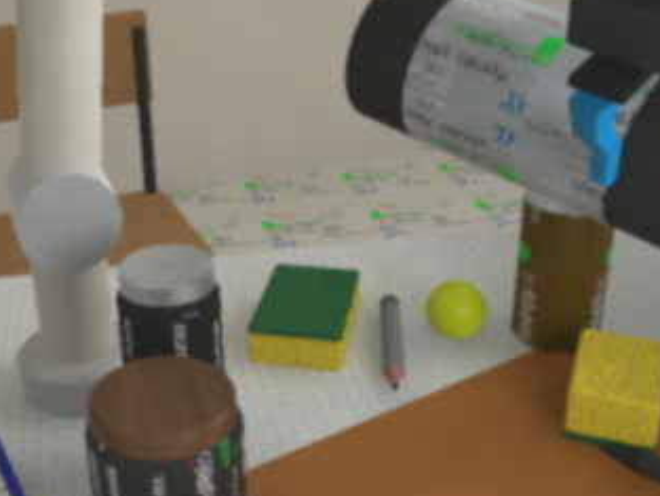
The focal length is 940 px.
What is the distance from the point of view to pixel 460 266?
2.922 feet

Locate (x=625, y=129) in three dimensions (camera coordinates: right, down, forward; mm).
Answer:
(129, -52, 440)

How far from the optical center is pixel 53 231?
1.980ft

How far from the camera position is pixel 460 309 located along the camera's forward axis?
74.6 centimetres

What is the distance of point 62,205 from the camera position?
59.9 cm

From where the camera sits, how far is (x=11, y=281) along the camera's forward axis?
853 millimetres

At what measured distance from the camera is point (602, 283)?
738 mm

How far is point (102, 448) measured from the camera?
1.543 feet

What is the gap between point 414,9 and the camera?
504 mm

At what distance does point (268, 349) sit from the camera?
2.381ft
